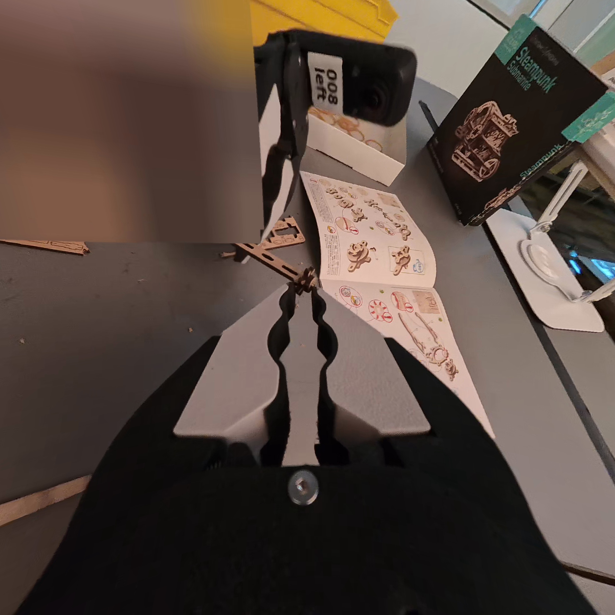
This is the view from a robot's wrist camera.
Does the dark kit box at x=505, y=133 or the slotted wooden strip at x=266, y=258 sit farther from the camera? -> the dark kit box
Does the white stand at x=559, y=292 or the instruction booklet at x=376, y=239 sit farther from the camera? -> the white stand
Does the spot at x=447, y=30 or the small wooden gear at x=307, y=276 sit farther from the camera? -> the spot at x=447, y=30
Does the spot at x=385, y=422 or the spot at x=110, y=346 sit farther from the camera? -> the spot at x=110, y=346
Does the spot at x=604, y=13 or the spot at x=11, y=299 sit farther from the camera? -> the spot at x=604, y=13
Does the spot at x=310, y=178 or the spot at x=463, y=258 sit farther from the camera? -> the spot at x=463, y=258
